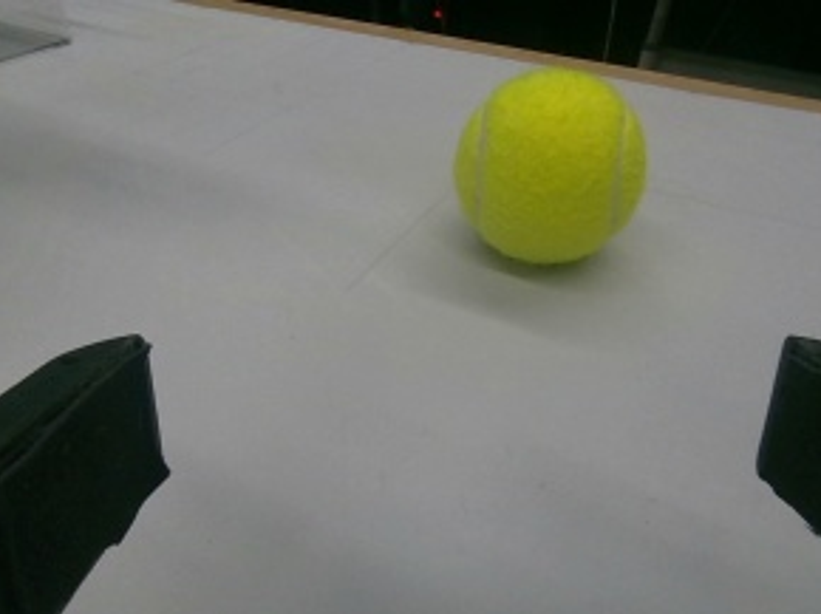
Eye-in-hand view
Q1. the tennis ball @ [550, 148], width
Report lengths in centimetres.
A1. 6.1 centimetres or so.

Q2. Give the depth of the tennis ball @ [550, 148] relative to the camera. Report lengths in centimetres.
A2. Estimated at 18.6 centimetres.

